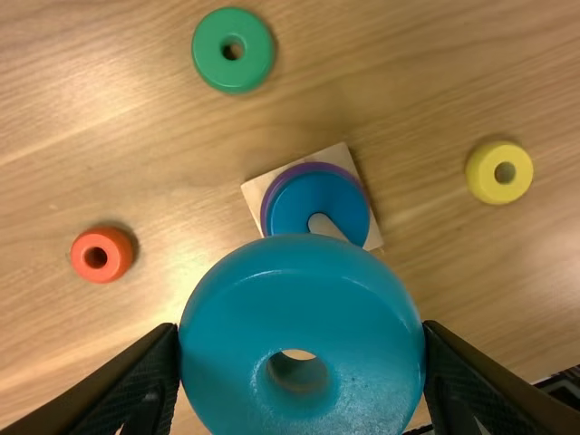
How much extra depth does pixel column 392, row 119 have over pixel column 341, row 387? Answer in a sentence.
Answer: The depth of pixel column 392, row 119 exceeds that of pixel column 341, row 387 by 195 mm.
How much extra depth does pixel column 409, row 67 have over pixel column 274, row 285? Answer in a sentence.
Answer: The depth of pixel column 409, row 67 exceeds that of pixel column 274, row 285 by 193 mm.
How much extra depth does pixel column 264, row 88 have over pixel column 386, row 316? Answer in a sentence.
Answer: The depth of pixel column 264, row 88 exceeds that of pixel column 386, row 316 by 192 mm.
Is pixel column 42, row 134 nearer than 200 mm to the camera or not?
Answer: nope
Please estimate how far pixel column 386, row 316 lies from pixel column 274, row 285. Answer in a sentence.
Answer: The direct distance between pixel column 386, row 316 and pixel column 274, row 285 works out to 26 mm.
